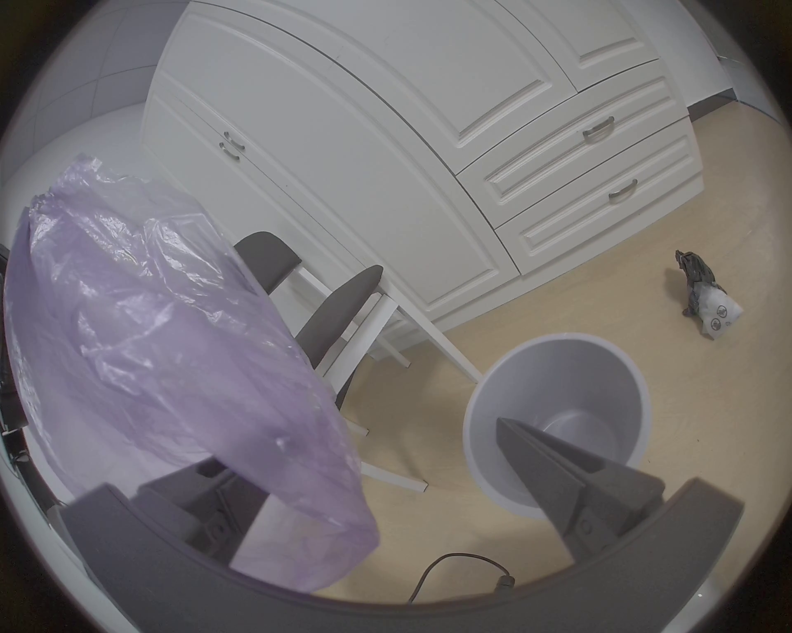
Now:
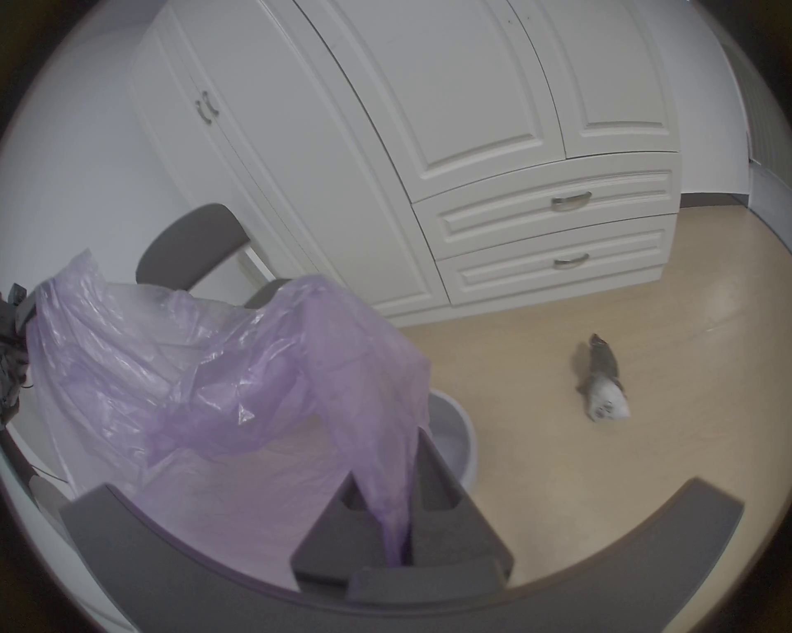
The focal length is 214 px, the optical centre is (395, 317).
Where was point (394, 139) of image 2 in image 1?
[420, 121]
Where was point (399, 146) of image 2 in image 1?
[427, 125]
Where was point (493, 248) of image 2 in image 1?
[547, 198]
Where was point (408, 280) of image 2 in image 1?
[470, 259]
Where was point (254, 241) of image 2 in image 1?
[307, 263]
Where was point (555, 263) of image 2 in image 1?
[609, 198]
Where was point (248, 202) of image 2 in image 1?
[292, 225]
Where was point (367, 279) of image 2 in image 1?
[428, 271]
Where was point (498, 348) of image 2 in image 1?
[586, 303]
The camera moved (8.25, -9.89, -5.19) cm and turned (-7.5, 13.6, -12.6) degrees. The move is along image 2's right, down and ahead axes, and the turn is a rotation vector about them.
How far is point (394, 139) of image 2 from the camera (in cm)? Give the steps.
In image 1: (420, 121)
Lens distortion: too large to triangulate
Estimated depth ≈ 40.5 cm
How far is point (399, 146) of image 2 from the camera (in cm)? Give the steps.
In image 1: (427, 125)
Lens distortion: too large to triangulate
Estimated depth ≈ 41.5 cm
